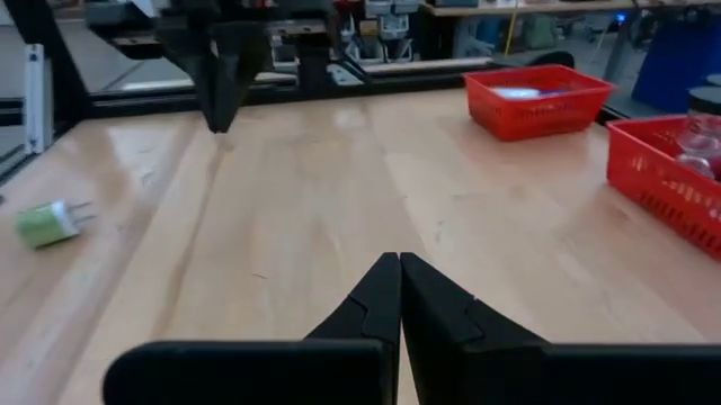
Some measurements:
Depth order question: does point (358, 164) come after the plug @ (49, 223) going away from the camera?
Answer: Yes.
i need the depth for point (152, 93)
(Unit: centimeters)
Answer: The depth is 58.7cm.
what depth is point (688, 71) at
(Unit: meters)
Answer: About 2.319m from the camera.
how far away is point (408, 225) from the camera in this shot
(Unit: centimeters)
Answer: Approximately 31.9cm.
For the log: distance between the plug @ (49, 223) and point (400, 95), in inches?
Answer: I'd say 19.1in.
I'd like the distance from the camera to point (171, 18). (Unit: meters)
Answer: Approximately 0.266m.
